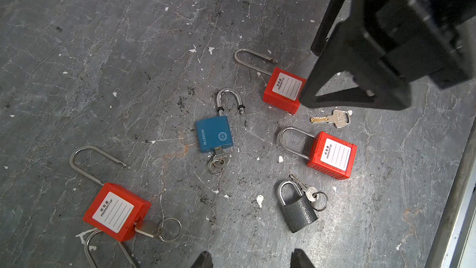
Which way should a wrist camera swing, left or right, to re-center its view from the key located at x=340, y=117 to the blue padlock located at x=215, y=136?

Left

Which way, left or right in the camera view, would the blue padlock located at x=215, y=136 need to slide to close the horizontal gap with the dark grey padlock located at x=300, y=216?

Right

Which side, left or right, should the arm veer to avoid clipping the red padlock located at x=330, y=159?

Left

